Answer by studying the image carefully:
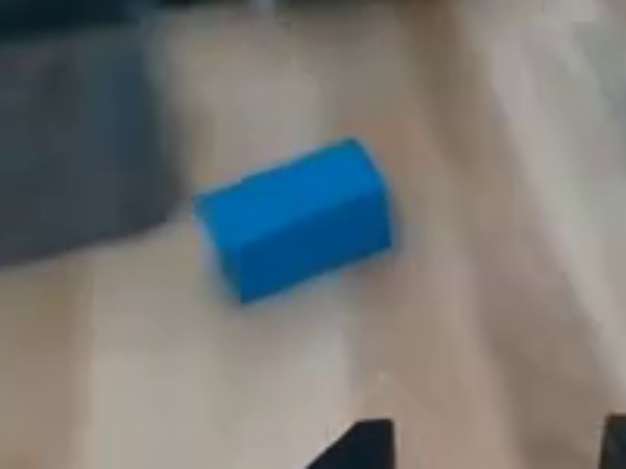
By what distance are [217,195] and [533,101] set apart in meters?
0.136

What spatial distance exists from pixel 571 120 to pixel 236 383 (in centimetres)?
16.6

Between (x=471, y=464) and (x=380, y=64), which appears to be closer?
(x=471, y=464)

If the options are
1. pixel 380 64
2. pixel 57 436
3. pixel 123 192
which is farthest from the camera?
pixel 380 64

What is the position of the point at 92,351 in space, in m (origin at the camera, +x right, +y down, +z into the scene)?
(-0.074, 0.040, 0.353)

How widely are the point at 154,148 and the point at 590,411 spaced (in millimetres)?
177

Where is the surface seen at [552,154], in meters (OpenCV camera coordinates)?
(0.090, -0.030, 0.379)

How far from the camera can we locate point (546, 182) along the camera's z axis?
370mm

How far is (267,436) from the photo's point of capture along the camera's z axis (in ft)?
1.032

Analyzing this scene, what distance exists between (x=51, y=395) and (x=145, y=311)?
43 mm

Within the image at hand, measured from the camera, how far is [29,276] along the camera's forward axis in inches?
15.17

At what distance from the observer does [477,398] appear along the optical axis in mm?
309

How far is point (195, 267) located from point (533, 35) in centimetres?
17.7

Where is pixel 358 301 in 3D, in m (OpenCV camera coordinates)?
(0.016, 0.023, 0.346)

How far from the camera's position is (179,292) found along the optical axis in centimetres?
36.5

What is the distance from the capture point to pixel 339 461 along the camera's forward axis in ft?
0.303

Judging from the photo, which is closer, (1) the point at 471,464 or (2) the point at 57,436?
(1) the point at 471,464

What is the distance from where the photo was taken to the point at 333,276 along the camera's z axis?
1.170 ft

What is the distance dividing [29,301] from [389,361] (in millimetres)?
136

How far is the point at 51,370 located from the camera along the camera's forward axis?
350mm

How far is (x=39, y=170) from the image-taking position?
36.3cm

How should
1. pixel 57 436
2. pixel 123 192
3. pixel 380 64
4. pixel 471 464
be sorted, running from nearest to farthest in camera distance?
pixel 471 464, pixel 57 436, pixel 123 192, pixel 380 64
